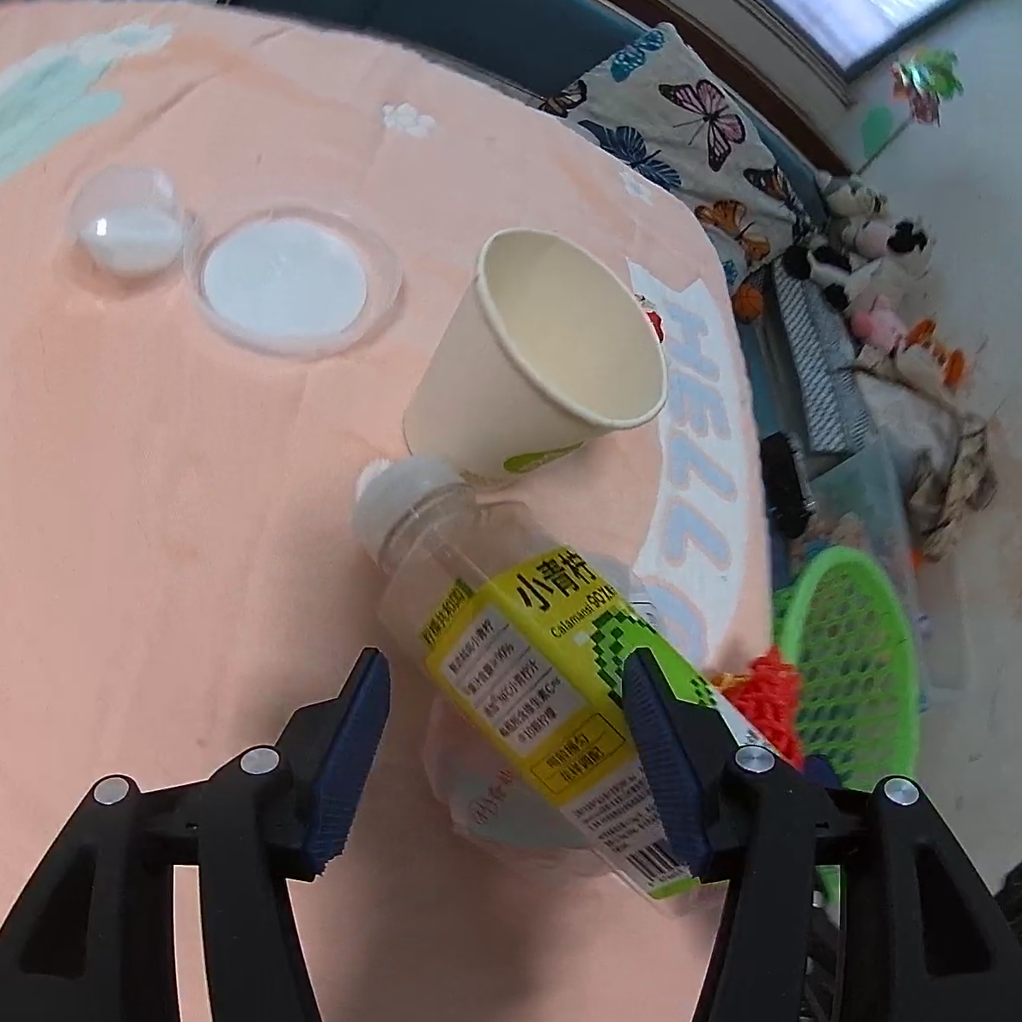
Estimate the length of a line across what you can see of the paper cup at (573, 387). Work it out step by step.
True size ≈ 6.6 cm
Opposite edges: (447, 328), (646, 421)
Apparent size = √((646 − 447)² + (421 − 328)²) = 220 px
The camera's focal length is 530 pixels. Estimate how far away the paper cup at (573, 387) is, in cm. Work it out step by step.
Depth = focal length × true size / apparent size = 530 × 6.6 / 220 = 15.9 cm
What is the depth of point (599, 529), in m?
0.240
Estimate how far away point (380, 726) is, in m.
0.104
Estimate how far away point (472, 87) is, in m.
0.329
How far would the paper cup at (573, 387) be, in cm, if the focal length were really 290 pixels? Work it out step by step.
Depth = focal length × true size / apparent size = 290 × 6.6 / 220 = 8.7 cm
